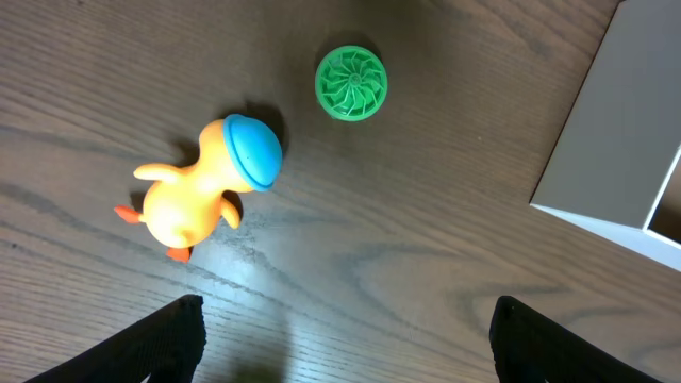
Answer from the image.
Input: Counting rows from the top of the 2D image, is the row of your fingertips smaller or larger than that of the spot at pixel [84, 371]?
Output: smaller
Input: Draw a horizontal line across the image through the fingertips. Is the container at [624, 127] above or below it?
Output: above
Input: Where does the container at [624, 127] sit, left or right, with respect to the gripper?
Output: right
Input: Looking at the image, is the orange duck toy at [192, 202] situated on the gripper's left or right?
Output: left
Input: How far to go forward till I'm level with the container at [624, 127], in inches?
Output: roughly 5.5 inches
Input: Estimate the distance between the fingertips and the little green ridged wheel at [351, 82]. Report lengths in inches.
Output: roughly 7.1 inches
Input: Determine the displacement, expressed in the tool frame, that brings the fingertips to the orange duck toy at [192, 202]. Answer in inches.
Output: left by 3.8 inches; down by 1.2 inches; forward by 4.9 inches
